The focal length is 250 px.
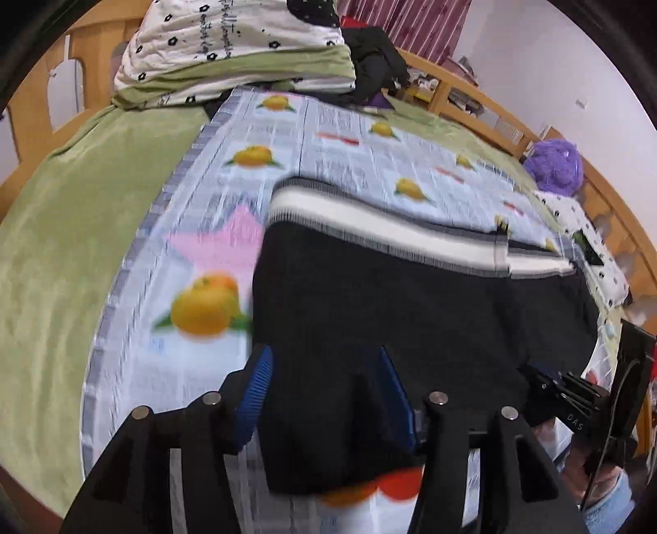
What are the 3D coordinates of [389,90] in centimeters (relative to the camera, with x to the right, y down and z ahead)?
(46.9, -140.0, 137.3)

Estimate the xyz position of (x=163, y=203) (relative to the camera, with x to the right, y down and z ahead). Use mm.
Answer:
(-180, -92, 230)

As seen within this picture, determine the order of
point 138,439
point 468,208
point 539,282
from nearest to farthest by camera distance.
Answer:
point 138,439 < point 539,282 < point 468,208

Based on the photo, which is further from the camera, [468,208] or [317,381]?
[468,208]

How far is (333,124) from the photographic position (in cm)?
44.7

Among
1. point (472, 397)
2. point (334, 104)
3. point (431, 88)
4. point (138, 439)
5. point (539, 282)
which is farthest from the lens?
point (431, 88)

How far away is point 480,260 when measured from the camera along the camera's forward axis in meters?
0.254

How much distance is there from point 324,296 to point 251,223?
0.118m

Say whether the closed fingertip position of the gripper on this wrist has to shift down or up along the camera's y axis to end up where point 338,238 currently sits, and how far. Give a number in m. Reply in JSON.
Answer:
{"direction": "up", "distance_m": 0.075}

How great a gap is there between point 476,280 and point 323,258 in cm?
17.3

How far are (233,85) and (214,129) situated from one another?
0.201m

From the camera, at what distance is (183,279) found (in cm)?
18.7

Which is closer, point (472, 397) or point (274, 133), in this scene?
point (472, 397)

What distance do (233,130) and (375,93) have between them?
472 mm

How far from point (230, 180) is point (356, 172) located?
18.6cm

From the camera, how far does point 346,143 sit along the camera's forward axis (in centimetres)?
39.6

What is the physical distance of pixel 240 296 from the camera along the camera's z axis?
0.192m

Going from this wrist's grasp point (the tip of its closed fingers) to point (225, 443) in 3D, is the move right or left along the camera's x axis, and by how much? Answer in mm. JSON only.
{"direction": "left", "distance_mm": 30}

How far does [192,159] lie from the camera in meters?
0.285

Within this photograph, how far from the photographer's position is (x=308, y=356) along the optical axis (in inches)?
6.38

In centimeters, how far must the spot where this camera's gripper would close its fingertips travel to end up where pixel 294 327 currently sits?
4.4

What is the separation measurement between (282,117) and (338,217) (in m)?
0.355

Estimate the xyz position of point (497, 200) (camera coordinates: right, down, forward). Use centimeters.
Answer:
(42.5, -20.7, 48.9)

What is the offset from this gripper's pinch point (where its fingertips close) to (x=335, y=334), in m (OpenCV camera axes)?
(0.008, 0.000, 0.045)

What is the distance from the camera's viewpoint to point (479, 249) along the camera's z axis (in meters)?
0.259

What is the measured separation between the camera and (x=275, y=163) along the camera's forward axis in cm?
31.8

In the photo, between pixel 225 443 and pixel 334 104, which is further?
pixel 334 104
